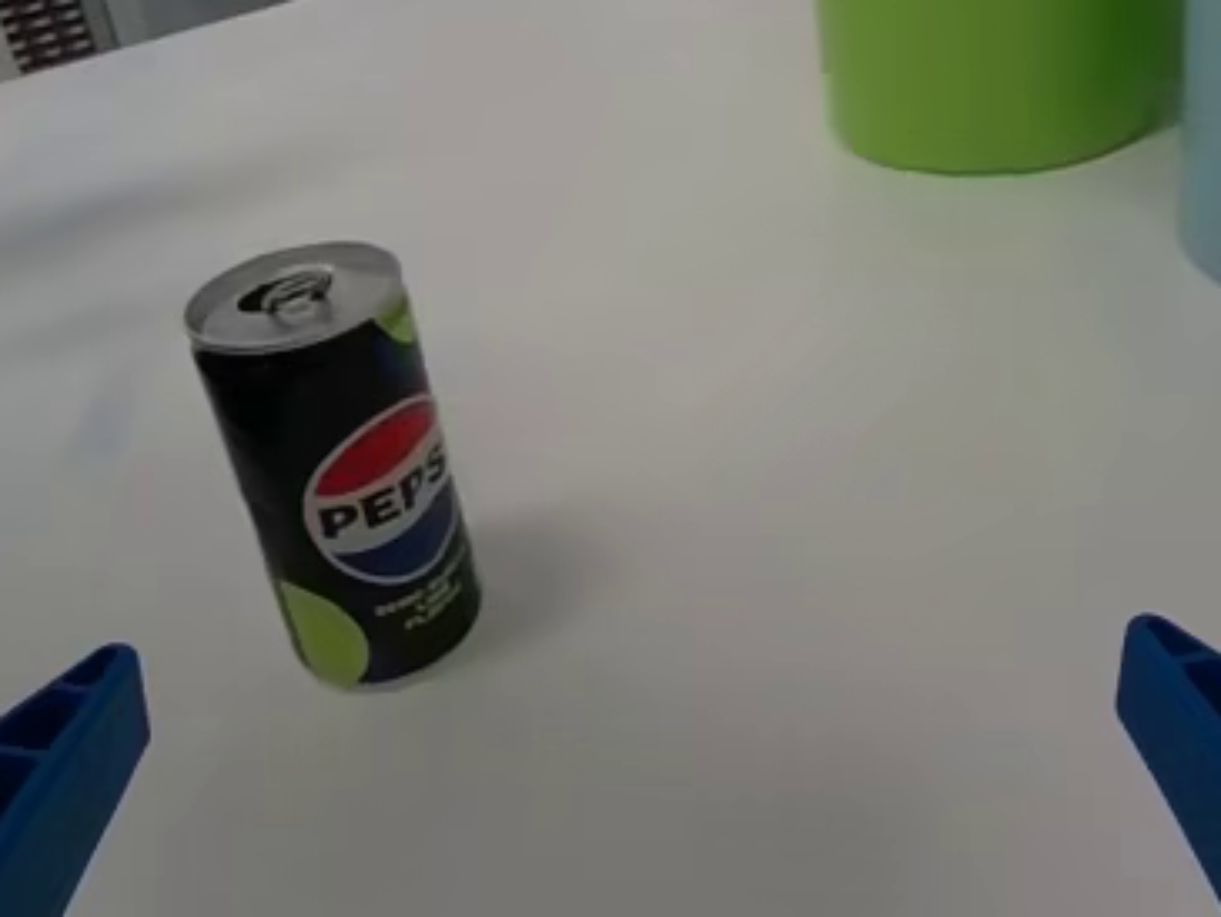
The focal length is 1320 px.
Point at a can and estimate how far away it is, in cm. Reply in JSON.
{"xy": [319, 389], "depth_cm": 29.5}
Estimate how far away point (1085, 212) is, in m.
0.519
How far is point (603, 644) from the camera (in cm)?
34.0
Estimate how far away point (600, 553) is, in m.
0.373
